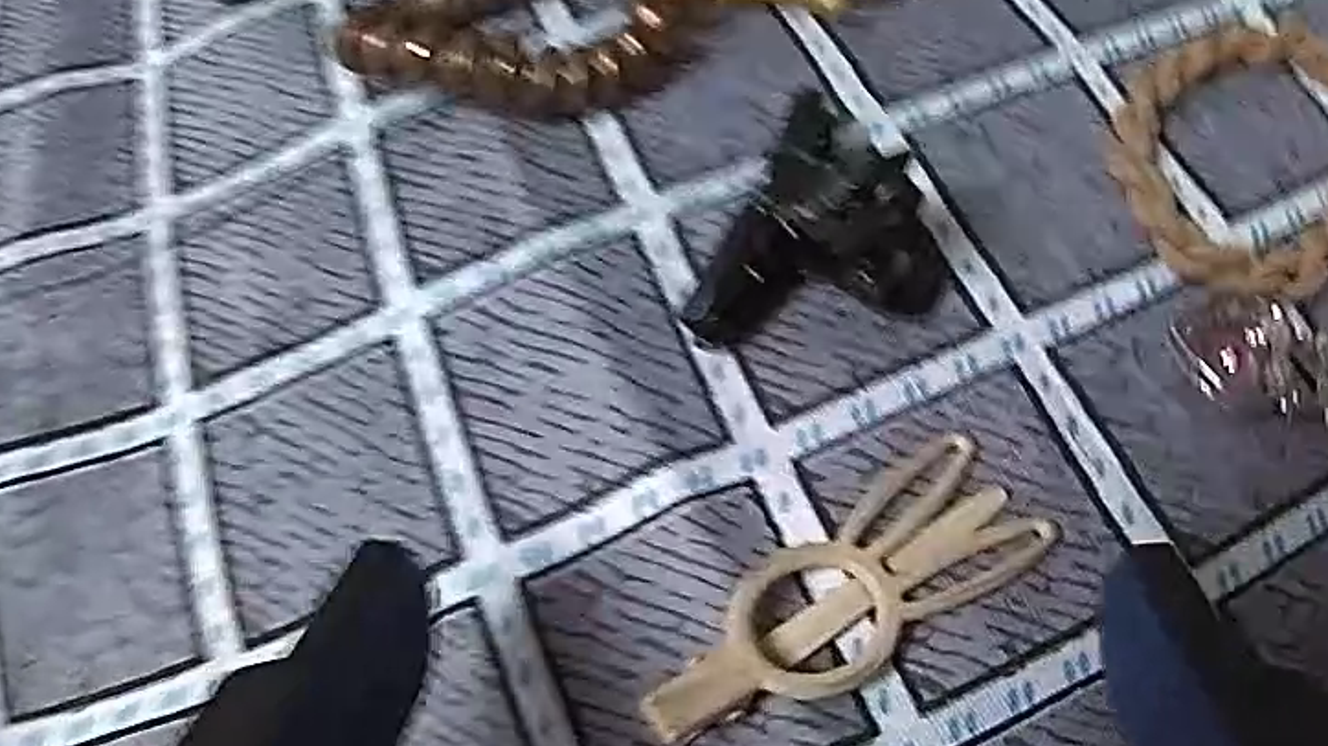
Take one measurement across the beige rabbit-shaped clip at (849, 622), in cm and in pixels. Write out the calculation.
True span ≈ 1.8 cm
Edges: (797, 546), (882, 669)
Span in the image = √((882 - 797)² + (669 - 546)²) = 150 px
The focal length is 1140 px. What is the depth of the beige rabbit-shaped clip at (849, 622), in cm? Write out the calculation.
Depth = focal length · true span / span in the image = 1140 · 1.8 / 150 = 13.7 cm
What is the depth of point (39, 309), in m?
0.16
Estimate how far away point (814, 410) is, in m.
0.15
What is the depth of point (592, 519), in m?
0.14
